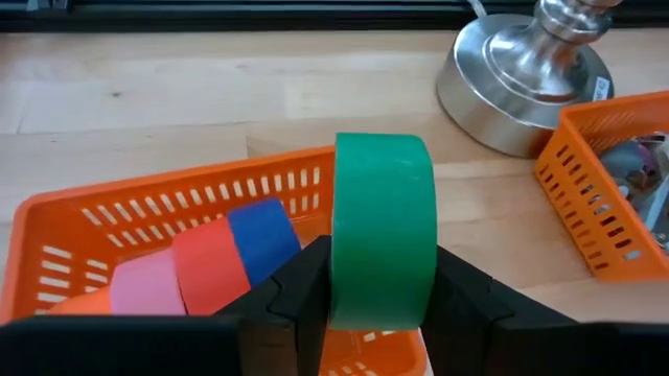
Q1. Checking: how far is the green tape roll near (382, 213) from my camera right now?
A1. 8.2 cm, roughly.

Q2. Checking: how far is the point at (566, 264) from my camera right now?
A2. 22.4 cm, roughly.

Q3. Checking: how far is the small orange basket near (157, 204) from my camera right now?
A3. 16.8 cm, roughly.

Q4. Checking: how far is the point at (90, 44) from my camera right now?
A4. 26.8 cm, roughly.

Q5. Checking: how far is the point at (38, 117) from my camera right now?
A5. 23.2 cm, roughly.

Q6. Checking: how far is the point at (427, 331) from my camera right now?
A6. 8.9 cm, roughly.

